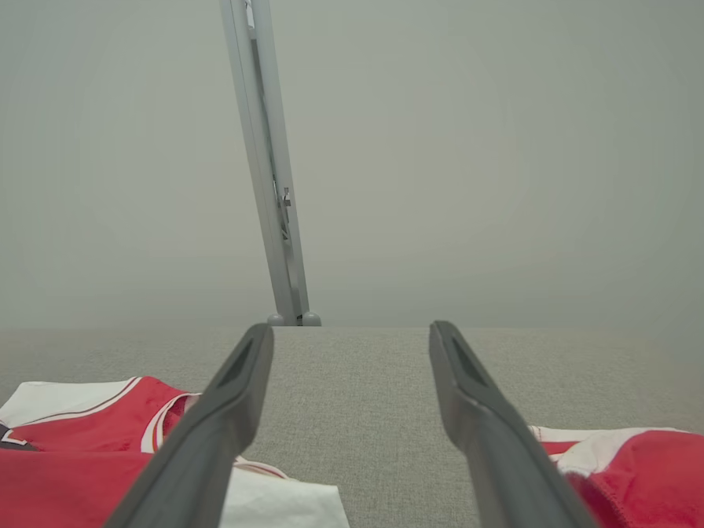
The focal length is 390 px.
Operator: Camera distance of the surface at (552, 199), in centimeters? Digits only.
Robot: 66.9
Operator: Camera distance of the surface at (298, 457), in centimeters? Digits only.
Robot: 28.6
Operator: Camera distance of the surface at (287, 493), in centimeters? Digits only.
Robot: 20.6
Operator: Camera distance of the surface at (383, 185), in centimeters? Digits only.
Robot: 70.6
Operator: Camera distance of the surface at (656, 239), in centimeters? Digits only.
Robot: 66.2
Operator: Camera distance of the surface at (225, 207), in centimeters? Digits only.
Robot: 75.7
